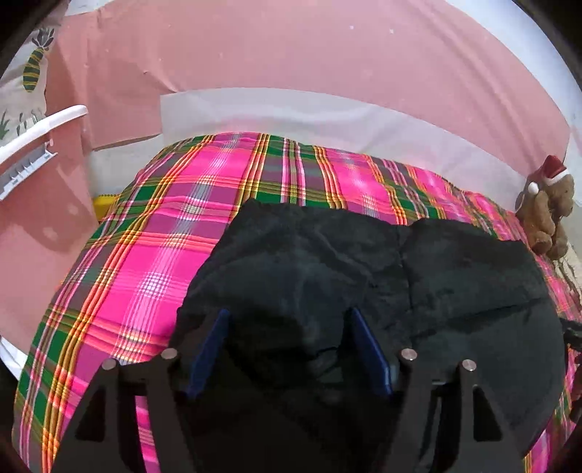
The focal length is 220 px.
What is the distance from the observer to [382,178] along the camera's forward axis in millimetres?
457

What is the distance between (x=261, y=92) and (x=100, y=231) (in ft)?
1.577

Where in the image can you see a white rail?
[40, 127]

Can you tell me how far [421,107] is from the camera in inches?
17.65

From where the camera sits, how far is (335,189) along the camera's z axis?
0.377m

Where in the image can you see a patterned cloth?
[176,242]

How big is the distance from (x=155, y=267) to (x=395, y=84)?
2.142ft

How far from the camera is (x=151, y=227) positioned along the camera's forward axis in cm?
24.8

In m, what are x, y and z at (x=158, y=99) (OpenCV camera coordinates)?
(-0.374, -0.430, 0.455)

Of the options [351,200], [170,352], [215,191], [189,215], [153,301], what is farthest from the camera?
[351,200]

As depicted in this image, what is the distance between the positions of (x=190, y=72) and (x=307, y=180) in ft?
1.501

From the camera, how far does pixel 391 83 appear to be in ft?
1.371

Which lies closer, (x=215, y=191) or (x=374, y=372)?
(x=374, y=372)

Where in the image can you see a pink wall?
[291,47]

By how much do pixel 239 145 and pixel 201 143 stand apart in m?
0.094

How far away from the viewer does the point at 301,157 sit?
17.87 inches

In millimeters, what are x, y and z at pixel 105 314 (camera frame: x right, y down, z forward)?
(-174, 63, 154)

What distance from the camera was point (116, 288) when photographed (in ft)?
0.586

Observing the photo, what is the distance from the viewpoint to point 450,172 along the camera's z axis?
0.563 meters

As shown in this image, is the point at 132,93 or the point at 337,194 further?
the point at 132,93

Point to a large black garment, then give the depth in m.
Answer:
[382,284], 0.137 m
